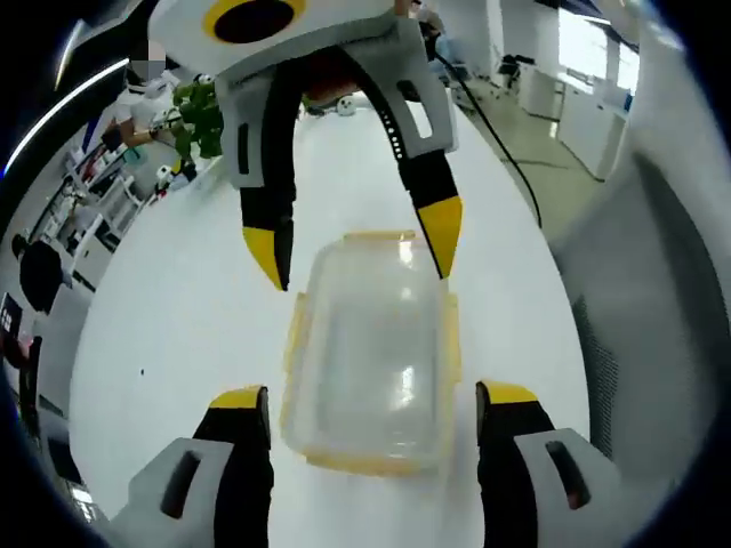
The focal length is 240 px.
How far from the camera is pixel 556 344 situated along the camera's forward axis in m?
0.188

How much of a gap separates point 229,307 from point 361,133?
46.5 cm

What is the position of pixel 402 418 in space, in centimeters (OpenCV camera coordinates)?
(2.7, 12.4, 18.1)

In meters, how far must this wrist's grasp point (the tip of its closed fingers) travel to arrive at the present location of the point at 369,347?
0.101

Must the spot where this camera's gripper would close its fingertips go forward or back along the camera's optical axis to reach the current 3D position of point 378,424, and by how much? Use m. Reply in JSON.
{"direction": "forward", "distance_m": 0.057}

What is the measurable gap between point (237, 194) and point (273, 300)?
12.21 inches

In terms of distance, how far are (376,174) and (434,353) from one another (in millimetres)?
300

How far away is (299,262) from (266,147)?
0.207 meters

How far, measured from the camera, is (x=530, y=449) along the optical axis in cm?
4.7

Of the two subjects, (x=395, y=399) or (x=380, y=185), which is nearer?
(x=395, y=399)

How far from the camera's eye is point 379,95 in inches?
3.19

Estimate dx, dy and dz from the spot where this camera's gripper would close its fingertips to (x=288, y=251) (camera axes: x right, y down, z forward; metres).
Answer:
(-0.047, -0.064, 0.014)

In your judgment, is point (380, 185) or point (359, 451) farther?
point (380, 185)

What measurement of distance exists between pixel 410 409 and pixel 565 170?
2.461 metres

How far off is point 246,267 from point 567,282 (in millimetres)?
440

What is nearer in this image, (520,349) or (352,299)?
(520,349)

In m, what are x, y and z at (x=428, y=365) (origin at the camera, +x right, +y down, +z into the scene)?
(0.052, 0.083, 0.205)

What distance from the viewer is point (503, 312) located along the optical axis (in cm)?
22.0

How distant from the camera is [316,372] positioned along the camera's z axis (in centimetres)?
21.5

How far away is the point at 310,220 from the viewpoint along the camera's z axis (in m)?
0.339

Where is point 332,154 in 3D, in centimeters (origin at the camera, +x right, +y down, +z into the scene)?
(-8.0, -24.6, 45.1)

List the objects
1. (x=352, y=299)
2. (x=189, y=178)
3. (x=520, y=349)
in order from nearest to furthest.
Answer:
(x=520, y=349) → (x=352, y=299) → (x=189, y=178)

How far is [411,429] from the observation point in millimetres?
174

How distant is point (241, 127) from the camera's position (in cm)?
9.1

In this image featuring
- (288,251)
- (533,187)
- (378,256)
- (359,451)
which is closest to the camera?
(288,251)

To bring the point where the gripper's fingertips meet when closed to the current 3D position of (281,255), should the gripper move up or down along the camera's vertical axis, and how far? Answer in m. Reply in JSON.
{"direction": "up", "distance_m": 0.062}

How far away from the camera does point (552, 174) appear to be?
1518mm
